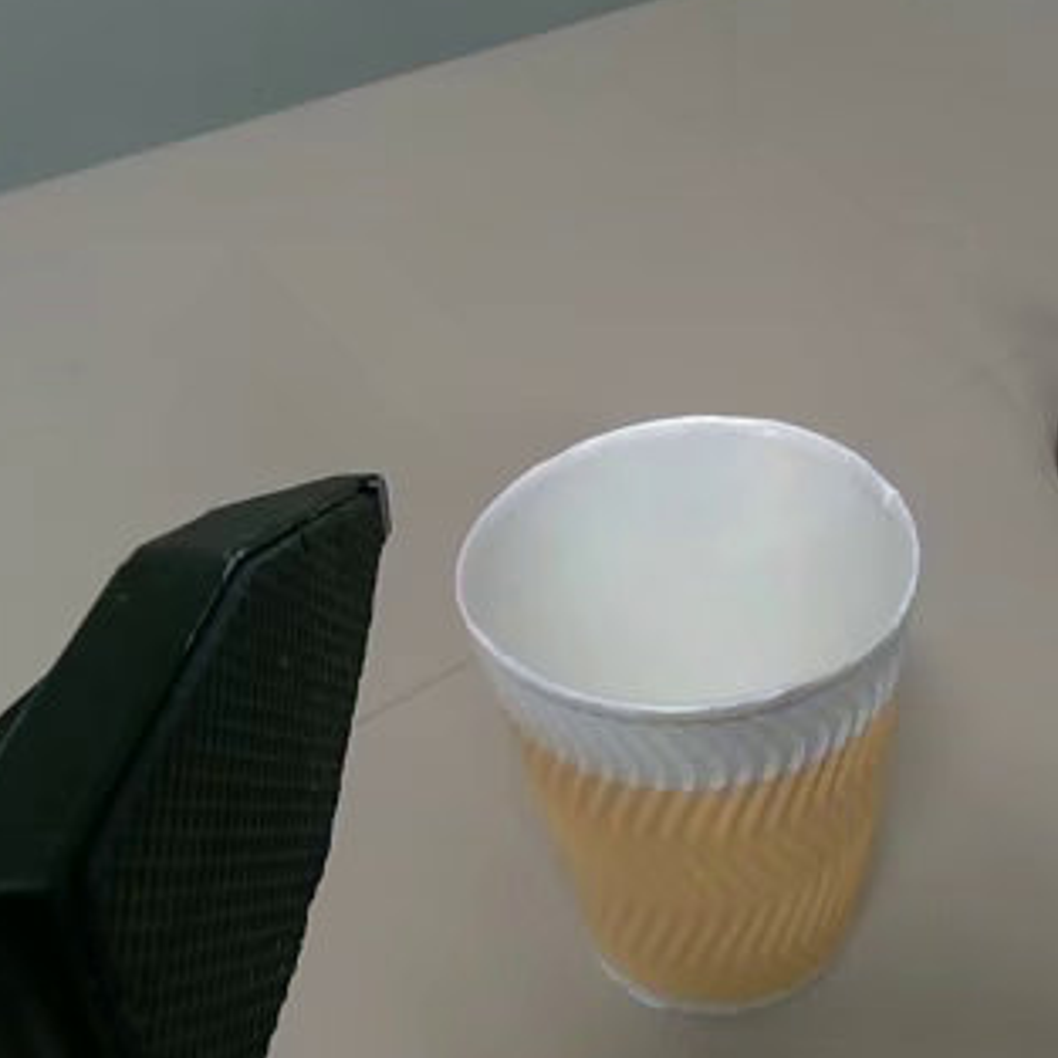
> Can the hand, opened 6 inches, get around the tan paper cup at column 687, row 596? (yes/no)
Yes.
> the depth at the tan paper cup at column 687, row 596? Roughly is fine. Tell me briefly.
Roughly 9 inches.
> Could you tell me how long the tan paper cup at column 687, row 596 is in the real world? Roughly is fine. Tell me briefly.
It comes to about 4 inches.
